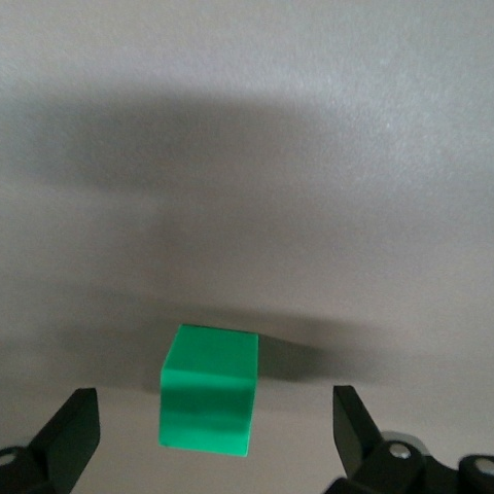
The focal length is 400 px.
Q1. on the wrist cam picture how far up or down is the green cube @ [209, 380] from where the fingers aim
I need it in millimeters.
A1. 13 mm up

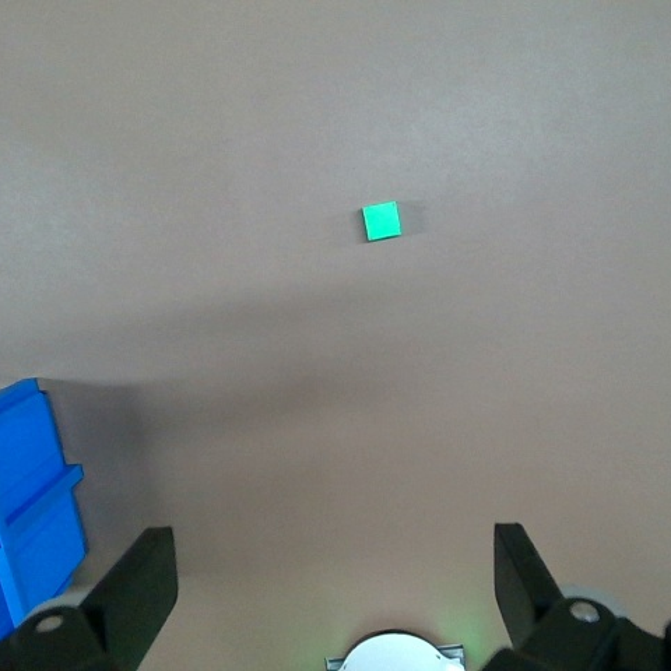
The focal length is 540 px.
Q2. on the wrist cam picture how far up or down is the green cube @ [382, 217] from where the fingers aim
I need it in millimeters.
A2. 138 mm up

